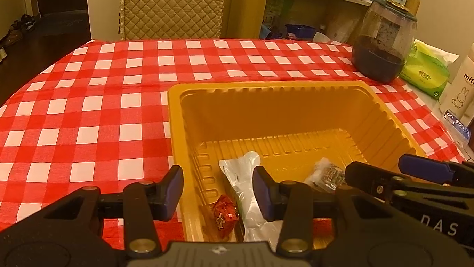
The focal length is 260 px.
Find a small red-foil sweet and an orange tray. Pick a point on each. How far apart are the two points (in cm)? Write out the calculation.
Small red-foil sweet: at (224, 210), depth ≈ 21.2 cm
Orange tray: at (294, 124), depth ≈ 32.0 cm
Difference in the image plane ≈ 11.3 cm
Depth difference = 32.0 - 21.2 = 10.8 cm
Distance = sqrt(difference in the image plane^2 + depth difference^2) = sqrt(11.3^2 + 10.8^2) = 15.6 cm
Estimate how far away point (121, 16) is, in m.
0.937
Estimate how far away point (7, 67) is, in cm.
163.1
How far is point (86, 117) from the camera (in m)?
0.305
